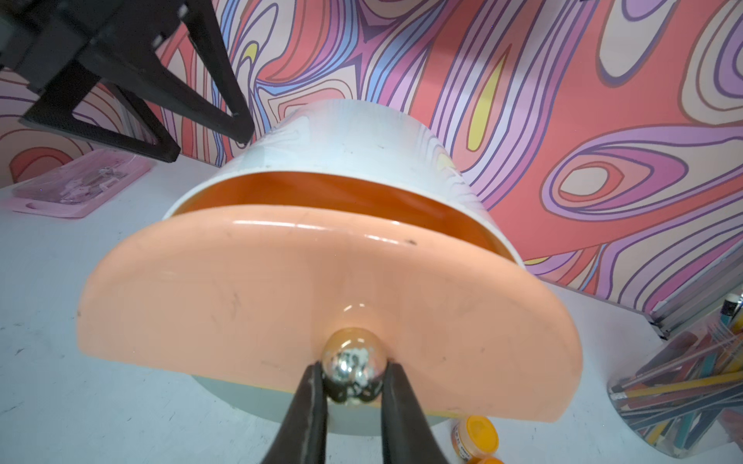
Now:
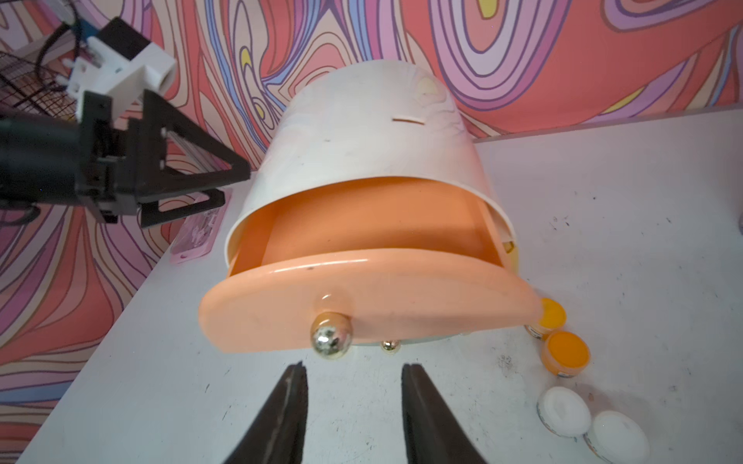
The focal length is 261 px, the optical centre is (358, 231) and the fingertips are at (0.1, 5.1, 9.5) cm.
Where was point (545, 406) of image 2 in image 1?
out of view
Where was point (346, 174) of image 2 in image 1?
[407, 183]
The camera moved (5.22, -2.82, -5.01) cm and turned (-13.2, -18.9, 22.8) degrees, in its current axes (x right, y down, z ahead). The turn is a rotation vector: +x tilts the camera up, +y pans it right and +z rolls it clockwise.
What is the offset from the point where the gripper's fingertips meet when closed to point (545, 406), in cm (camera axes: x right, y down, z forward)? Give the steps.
Match in image 1: out of view, so can't triangulate
Estimated depth: about 22.9 cm
Right of the camera: about 16.5 cm
Down from the camera: about 14.4 cm
Offset = (right, down, depth) - fingertips = (16.5, 14.4, 22.9) - (0.1, 5.1, 9.5) = (16.4, 9.3, 13.4) cm
Is that point where the fingertips would close? no
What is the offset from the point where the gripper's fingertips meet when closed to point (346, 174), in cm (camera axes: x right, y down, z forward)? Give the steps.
Match in image 1: (407, 183)
Lens distortion: small
Without the rotation = (407, 183) rotated by (13.2, 18.9, -22.8) degrees = (470, 69)
Parallax in x = 470 - 346 = 124 px
Pixels from centre = 470 - 358 = 112 px
Depth = (focal length * move right - pixels from centre * move ahead) / parallax = (261 * 5.22 - 112 * (-5.01)) / 124 = (1362.42 - (-561.12)) / 124 = 1923.54 / 124 = 15.5 cm
Right of the camera: about -0.7 cm
Down from the camera: about -3.1 cm
Offset = (right, down, depth) - fingertips = (-0.7, -3.1, 15.5) - (0.1, 5.1, 9.5) = (-0.8, -8.2, 6.0) cm
Is that point where the fingertips would close? no
